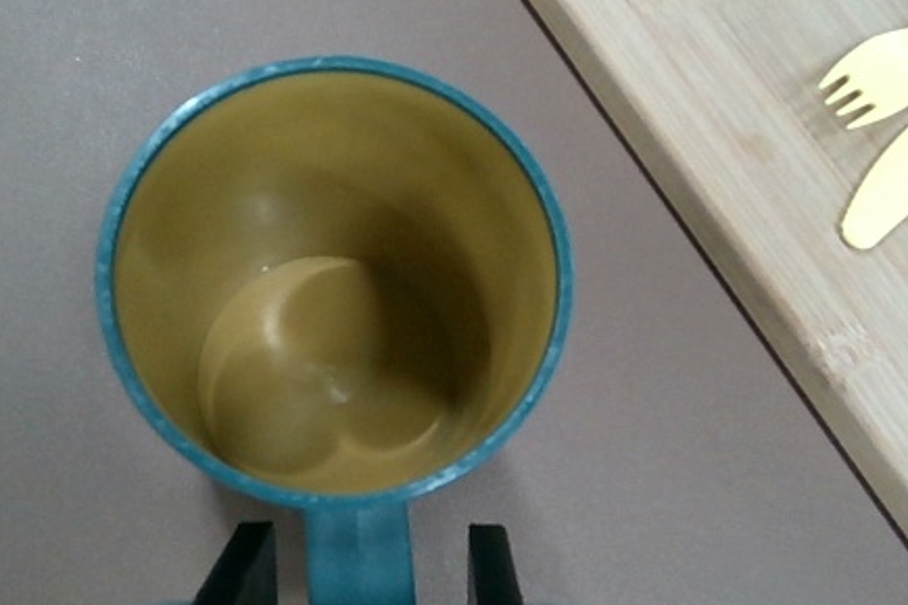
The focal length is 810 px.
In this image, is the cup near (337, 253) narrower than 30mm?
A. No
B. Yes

A

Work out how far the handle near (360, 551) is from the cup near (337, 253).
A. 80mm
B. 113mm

B

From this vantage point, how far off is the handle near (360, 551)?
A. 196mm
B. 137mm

B

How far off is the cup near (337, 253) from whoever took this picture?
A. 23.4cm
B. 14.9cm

A

